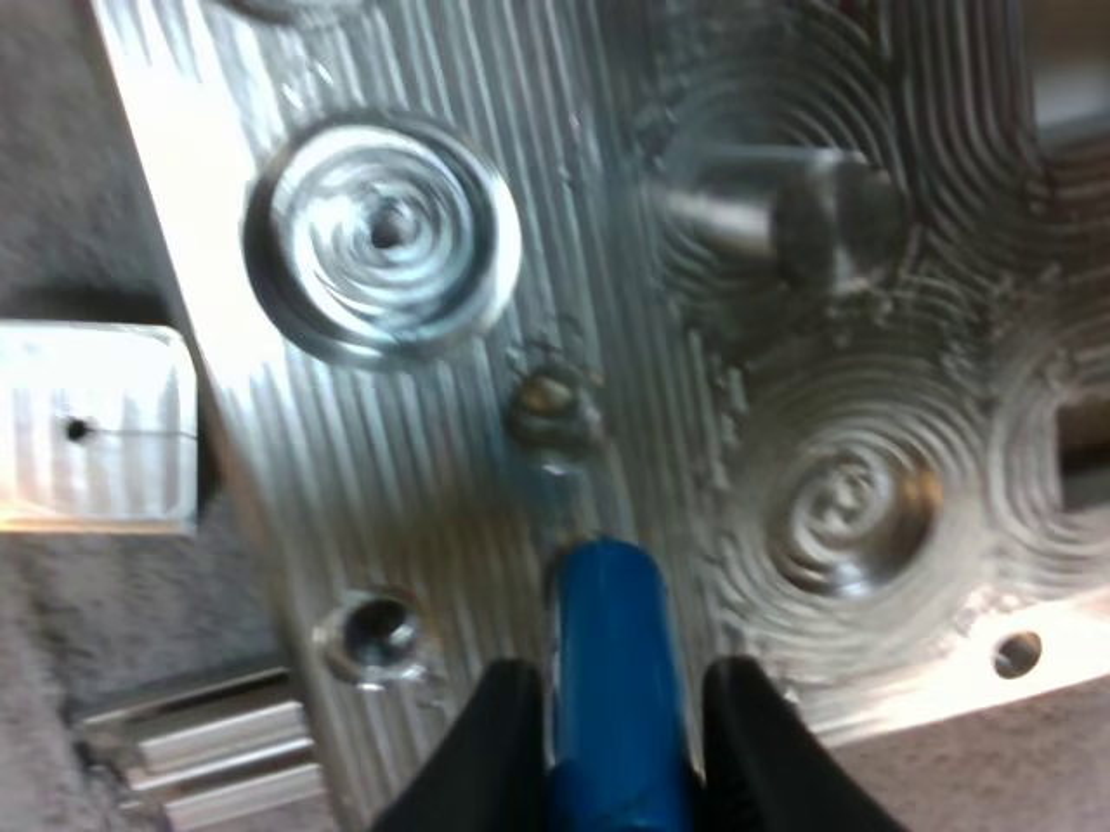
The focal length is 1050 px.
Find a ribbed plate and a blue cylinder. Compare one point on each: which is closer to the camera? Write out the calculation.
Ribbed plate: pixel (850, 467), depth ≈ 18.0 cm
Blue cylinder: pixel (621, 779), depth ≈ 10.2 cm
Compare the depths: 10.2 < 18.0
Closer to the camera: blue cylinder
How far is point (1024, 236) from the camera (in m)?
0.172
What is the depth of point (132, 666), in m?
0.234
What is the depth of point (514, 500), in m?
0.173
